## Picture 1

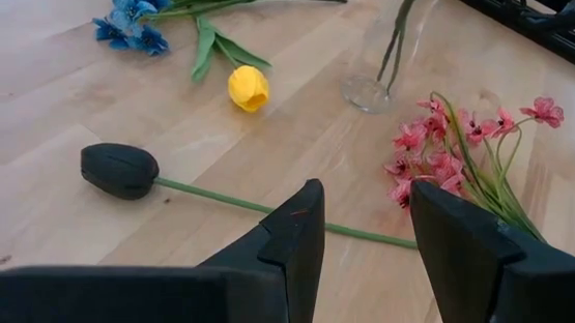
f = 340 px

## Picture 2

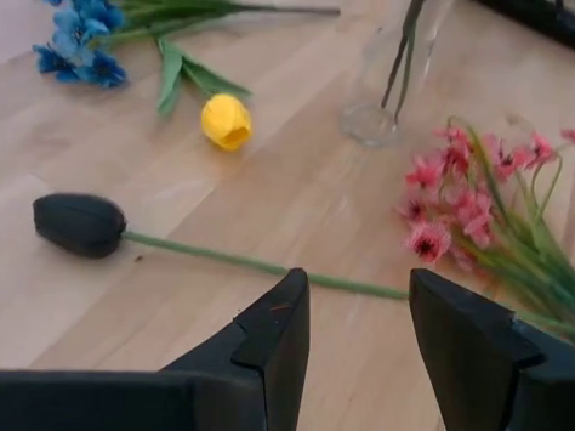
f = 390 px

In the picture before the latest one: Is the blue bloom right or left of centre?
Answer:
Left
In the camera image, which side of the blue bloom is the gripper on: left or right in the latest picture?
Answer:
Right
